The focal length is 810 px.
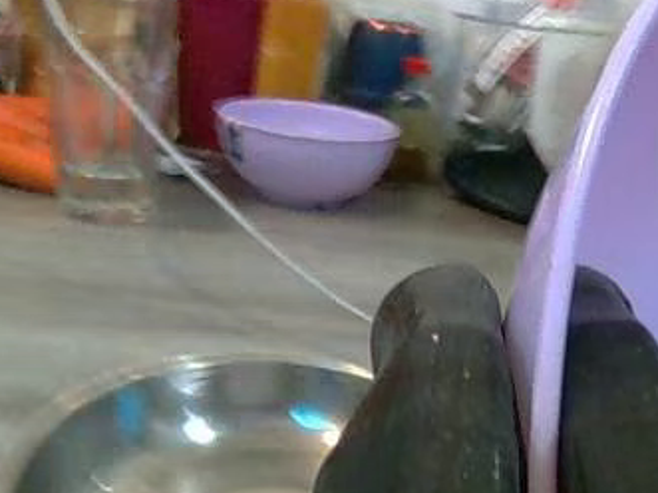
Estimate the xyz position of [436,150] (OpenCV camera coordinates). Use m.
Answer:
(0.097, -0.087, 0.729)

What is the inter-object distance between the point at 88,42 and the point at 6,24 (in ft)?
1.033

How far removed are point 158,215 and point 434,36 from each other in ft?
1.043

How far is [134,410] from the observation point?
0.289m

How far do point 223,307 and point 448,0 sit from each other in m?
0.445

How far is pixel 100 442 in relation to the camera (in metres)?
0.275

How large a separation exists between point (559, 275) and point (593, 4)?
0.700 meters

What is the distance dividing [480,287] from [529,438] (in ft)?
0.081

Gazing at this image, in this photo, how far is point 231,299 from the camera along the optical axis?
0.459 m

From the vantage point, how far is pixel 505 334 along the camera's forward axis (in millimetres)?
77

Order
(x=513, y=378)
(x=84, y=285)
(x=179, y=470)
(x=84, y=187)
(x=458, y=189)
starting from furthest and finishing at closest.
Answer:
(x=458, y=189) → (x=84, y=187) → (x=84, y=285) → (x=179, y=470) → (x=513, y=378)

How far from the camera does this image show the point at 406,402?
64mm

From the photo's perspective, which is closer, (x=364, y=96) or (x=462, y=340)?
(x=462, y=340)

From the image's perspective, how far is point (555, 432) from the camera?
63mm

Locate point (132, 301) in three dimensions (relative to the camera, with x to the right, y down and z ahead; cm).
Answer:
(-10.4, 3.0, 44.4)

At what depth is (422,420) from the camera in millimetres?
62

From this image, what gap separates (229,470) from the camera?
29.1cm

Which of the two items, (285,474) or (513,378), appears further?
(285,474)

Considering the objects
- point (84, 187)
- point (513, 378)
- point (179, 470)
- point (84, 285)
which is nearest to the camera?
point (513, 378)

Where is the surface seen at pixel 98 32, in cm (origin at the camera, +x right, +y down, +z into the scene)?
(-13.2, -12.3, 49.1)

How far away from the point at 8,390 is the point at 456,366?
1.021 feet

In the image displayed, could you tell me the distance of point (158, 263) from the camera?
0.498 m
